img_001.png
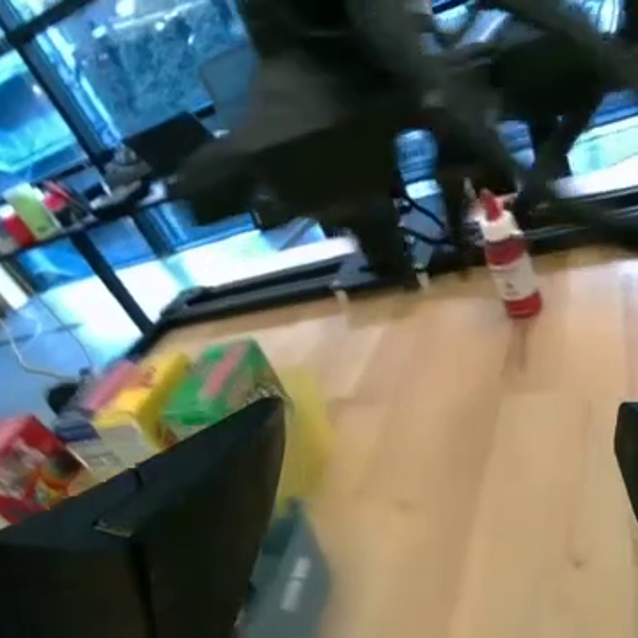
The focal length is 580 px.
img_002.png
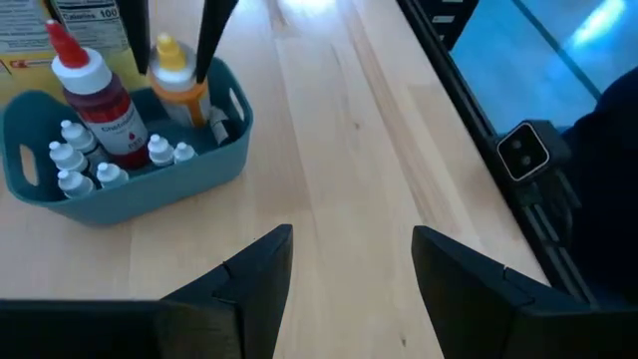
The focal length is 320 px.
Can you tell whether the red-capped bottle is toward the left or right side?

left

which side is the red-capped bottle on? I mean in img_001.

right

